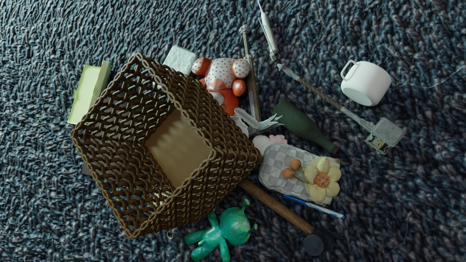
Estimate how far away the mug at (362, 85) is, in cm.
75.8
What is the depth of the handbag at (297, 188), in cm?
72.8
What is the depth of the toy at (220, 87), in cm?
83.8
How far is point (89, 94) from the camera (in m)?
0.931
